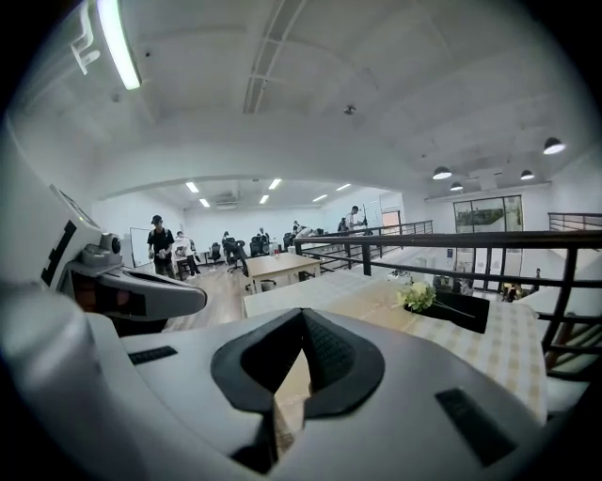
Operator: Compute the depth of pixel (275, 146) in camera coordinates. I need it in metres. Answer in a sentence.
Robot: The photo places pixel (275, 146) at a depth of 2.26 m.
Operator: Is pixel (260, 203) or is pixel (203, 177) the farther one from the camera? Answer in a sentence.
Robot: Of pixel (260, 203) and pixel (203, 177), the more distant from the viewpoint is pixel (260, 203).
Operator: Which one is more in the foreground, pixel (390, 173) or pixel (268, 201)? Answer in a sentence.
Robot: Between pixel (268, 201) and pixel (390, 173), the nearer to the camera turns out to be pixel (390, 173).
Operator: What's the distance to pixel (205, 222) from the camera position? I need it in metres. Answer in a sentence.
Robot: The camera sees pixel (205, 222) at a depth of 5.57 m.
Operator: How far is pixel (429, 200) from where the picture was taken? I need it in metres. Answer in a sentence.
Robot: From where the picture was taken, pixel (429, 200) is about 4.77 m away.
Operator: Now find how far pixel (260, 203) is from pixel (275, 146). I need it in metres. Answer in a sentence.
Robot: A straight line from pixel (275, 146) to pixel (260, 203) would be 4.13 m long.
Operator: How far from pixel (203, 177) is pixel (390, 173)? I need it in metres. Answer in a sentence.
Robot: From pixel (390, 173) to pixel (203, 177) it is 4.64 m.
Operator: Can you measure pixel (205, 222) to pixel (268, 201)? I need it in metres. Answer in a sentence.
Robot: The Euclidean distance from pixel (205, 222) to pixel (268, 201) measures 2.98 m.
